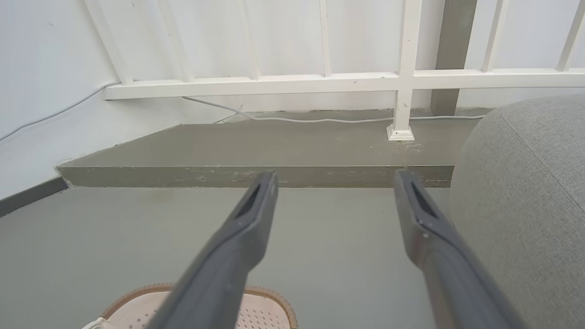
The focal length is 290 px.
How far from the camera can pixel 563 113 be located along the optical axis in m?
0.343

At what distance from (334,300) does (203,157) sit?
0.540 metres

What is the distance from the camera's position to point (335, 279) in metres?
0.577

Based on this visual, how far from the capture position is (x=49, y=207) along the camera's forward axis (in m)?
0.905

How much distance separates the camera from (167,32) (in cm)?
78.1

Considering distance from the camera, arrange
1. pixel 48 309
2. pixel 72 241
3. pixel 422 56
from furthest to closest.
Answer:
pixel 422 56
pixel 72 241
pixel 48 309

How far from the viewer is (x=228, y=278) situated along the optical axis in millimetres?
74

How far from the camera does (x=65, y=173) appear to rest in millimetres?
948

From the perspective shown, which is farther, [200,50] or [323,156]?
[200,50]

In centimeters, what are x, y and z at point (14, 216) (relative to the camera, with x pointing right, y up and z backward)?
(-78.9, -14.8, -89.1)

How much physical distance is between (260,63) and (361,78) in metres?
0.412

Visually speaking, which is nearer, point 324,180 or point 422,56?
point 324,180

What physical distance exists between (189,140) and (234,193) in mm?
266

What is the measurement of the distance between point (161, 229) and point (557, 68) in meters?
1.070

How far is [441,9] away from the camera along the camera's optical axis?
0.836 m

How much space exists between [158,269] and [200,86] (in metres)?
0.478

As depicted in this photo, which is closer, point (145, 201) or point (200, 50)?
point (145, 201)

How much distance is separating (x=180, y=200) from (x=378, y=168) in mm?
544

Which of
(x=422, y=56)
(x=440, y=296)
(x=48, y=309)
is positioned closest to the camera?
(x=440, y=296)

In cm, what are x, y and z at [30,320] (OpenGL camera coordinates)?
(-51.3, -30.6, -61.2)

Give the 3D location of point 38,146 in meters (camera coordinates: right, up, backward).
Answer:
(-0.720, 0.051, -0.888)

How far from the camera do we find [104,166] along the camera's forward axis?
903mm

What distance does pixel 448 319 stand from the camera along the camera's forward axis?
0.203ft
